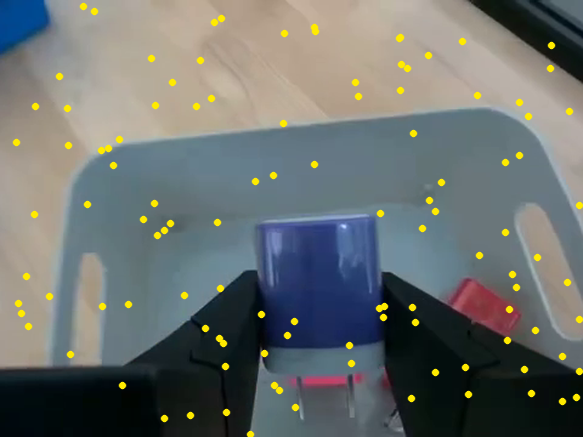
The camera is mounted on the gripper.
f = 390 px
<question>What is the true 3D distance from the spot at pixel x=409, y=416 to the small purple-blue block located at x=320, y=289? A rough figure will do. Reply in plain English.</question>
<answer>Straight-line distance, the spot at pixel x=409, y=416 to the small purple-blue block located at x=320, y=289: 3 cm.</answer>
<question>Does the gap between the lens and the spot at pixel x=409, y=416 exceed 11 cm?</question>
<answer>No</answer>
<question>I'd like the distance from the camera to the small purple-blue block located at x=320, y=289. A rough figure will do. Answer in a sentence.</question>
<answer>Relative to the camera, the small purple-blue block located at x=320, y=289 sits at a depth of 8 cm.</answer>
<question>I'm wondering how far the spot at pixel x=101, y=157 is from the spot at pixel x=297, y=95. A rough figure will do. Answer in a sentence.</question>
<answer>The segment joining the spot at pixel x=297, y=95 and the spot at pixel x=101, y=157 has a length of 16 cm.</answer>
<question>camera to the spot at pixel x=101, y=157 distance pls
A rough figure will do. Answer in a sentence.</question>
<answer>The distance from the camera to the spot at pixel x=101, y=157 is 16 cm.</answer>
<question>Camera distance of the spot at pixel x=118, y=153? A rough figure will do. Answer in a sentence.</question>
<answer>From where the picture was taken, the spot at pixel x=118, y=153 is about 16 cm away.</answer>
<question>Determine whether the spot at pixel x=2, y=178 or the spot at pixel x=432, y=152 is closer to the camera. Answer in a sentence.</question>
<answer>Of the spot at pixel x=2, y=178 and the spot at pixel x=432, y=152, the camera is closer to the spot at pixel x=432, y=152.</answer>
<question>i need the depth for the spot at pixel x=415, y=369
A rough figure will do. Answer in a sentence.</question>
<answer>The spot at pixel x=415, y=369 appears at a camera distance of 8 cm.</answer>
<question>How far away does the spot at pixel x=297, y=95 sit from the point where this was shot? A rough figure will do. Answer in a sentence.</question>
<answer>Seen from the camera, the spot at pixel x=297, y=95 lies at a depth of 28 cm.</answer>
